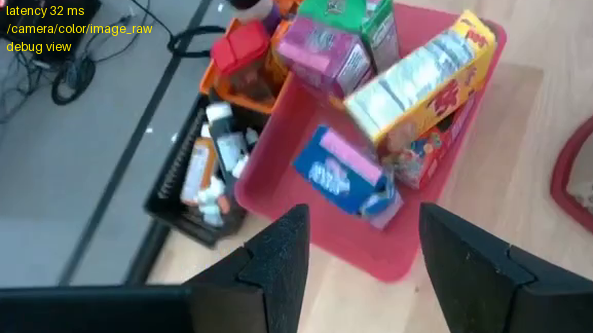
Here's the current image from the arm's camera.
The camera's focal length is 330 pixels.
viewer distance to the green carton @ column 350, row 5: 28.6 centimeters
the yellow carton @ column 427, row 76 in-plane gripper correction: 6.0 centimeters right, then 2.7 centimeters up
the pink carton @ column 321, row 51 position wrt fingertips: 2.0 centimeters left, then 4.3 centimeters up, then 19.7 centimeters forward
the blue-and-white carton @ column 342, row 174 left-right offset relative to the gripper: 0.2 centimeters left
